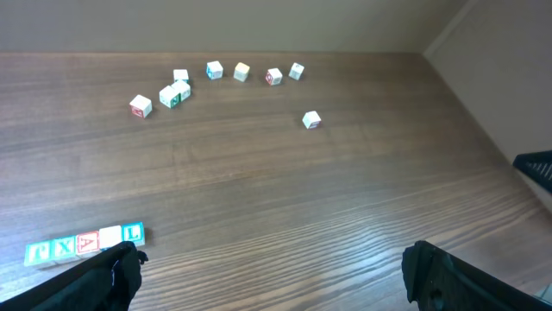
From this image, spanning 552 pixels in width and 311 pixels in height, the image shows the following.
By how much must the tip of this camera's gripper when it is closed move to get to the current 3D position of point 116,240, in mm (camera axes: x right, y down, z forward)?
(-247, 96, 334)

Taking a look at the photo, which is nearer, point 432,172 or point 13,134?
point 13,134

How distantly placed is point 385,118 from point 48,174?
2.573 feet

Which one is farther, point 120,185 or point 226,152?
point 226,152

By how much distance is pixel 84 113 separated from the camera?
556mm

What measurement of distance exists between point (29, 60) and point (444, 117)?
109.0 centimetres

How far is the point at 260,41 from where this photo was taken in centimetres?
77.0

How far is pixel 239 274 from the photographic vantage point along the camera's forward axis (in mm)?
479

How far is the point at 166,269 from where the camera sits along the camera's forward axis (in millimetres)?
454

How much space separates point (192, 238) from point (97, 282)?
0.44m

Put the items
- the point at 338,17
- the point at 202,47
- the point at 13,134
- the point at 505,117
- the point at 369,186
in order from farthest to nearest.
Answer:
the point at 505,117, the point at 338,17, the point at 202,47, the point at 369,186, the point at 13,134

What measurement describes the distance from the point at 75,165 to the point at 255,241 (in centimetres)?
35.3

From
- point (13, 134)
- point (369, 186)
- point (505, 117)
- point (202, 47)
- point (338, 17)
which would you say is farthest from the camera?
point (505, 117)

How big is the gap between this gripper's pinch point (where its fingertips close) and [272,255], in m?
0.44

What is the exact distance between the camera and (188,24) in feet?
2.16

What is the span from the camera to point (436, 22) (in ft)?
3.03

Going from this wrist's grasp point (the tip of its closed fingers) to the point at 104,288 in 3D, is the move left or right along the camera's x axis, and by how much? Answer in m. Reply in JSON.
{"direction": "left", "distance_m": 0.047}

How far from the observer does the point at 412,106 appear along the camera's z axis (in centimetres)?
85.8

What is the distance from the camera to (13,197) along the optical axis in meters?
0.45

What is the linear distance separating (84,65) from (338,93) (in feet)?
2.06

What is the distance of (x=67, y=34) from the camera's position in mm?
590

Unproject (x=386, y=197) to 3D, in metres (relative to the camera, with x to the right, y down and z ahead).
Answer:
(0.257, 0.095, 0.650)

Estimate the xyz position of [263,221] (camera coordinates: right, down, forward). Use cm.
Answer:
(-2.5, 12.5, 54.0)

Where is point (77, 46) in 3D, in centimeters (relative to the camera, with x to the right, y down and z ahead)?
(-44.5, -24.6, 61.8)

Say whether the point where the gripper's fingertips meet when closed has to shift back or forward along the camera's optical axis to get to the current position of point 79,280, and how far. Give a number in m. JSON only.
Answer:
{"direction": "back", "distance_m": 0.028}

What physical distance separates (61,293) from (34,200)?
1.726 ft
